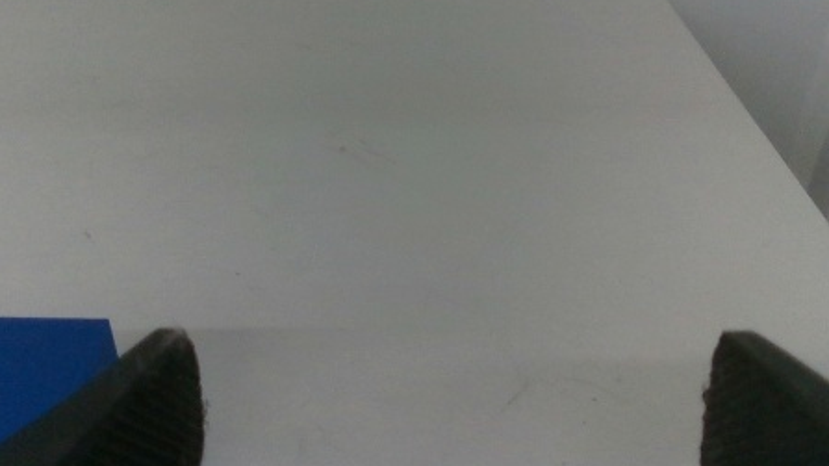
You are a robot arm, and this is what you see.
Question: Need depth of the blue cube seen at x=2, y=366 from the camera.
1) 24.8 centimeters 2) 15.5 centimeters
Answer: 1)

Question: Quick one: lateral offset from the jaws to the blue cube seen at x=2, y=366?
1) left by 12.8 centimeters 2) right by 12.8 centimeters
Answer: 1)

